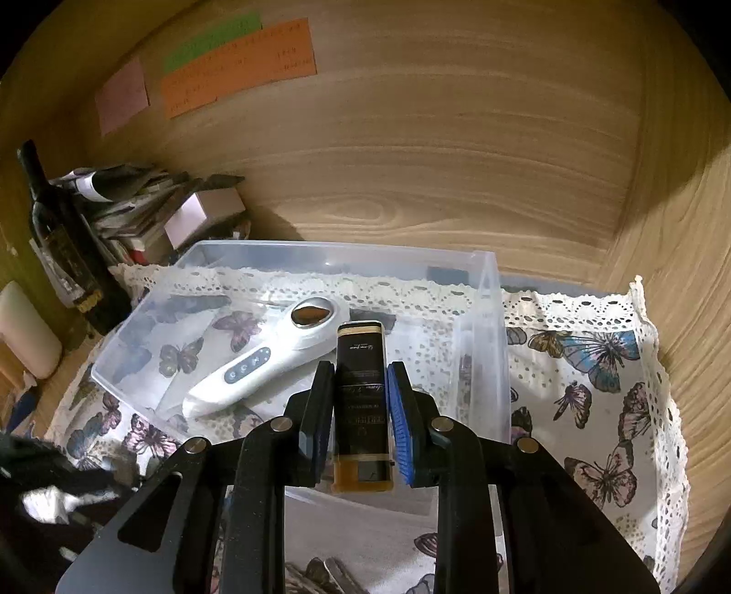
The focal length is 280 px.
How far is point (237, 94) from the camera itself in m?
0.212

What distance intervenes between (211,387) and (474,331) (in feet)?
0.680

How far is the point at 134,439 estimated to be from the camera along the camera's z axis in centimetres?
16.3

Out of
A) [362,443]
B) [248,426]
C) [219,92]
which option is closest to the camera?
[362,443]

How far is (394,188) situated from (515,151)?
0.410ft

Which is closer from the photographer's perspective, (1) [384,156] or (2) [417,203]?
(1) [384,156]

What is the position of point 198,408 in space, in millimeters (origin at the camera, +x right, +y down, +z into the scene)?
(-117, 76, 172)

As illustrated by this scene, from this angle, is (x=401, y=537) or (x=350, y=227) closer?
(x=401, y=537)

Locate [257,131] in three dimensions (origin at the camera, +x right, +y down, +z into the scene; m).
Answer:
(-0.105, -0.180, 0.241)

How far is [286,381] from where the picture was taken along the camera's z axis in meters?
0.202

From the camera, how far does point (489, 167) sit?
218 mm

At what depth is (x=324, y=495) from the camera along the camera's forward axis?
14.2cm

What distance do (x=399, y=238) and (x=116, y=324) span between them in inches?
14.61

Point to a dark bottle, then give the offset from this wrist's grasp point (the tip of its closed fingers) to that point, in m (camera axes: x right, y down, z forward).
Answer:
(362, 402), offset (0.000, 0.002, -0.023)

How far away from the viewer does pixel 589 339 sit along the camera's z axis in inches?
7.21

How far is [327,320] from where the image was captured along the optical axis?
0.195m

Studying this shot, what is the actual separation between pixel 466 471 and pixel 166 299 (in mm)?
247

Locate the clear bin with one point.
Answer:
(484,329)

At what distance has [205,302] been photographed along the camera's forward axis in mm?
274
